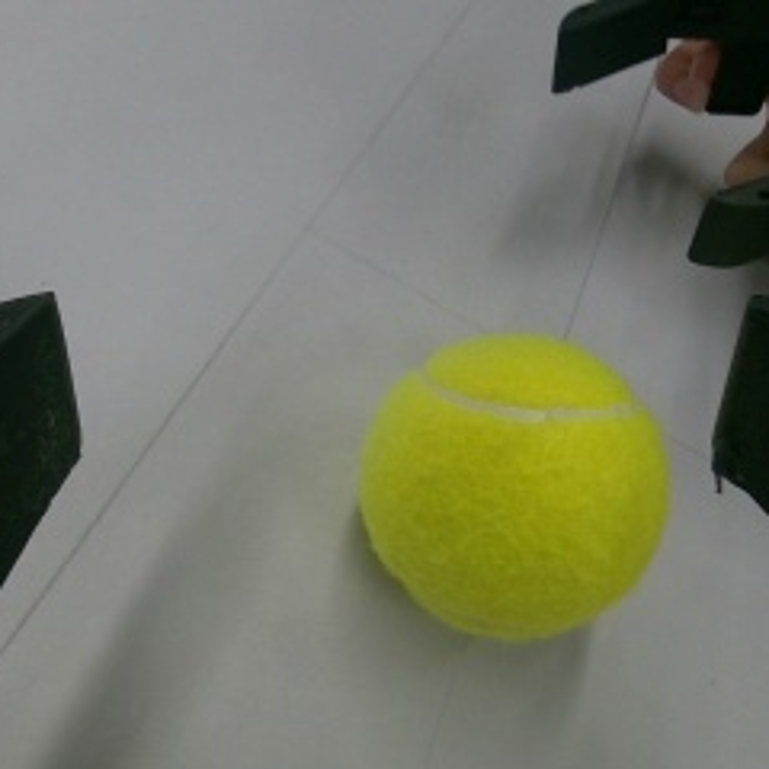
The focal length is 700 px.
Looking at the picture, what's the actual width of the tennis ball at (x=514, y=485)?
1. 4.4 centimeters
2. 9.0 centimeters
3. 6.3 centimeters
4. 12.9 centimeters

3. 6.3 centimeters

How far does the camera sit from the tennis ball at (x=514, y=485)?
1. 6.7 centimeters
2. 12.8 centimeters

2. 12.8 centimeters

